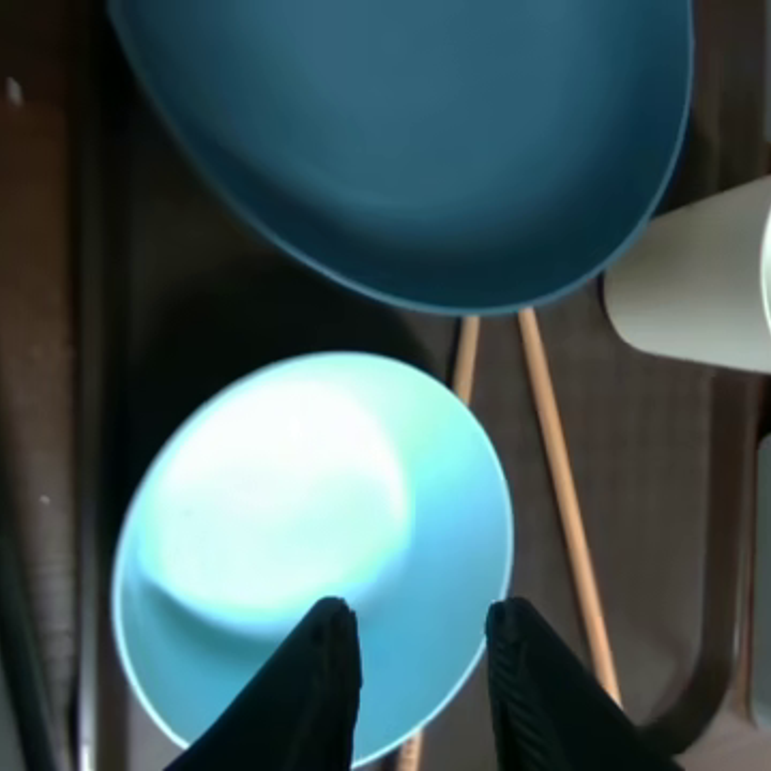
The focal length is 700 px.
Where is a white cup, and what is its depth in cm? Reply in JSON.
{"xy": [742, 285], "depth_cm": 23.2}
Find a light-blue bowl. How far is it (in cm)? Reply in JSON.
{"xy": [322, 491], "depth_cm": 23.5}
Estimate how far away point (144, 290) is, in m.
0.208
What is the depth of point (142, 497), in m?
0.180
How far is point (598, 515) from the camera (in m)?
0.310
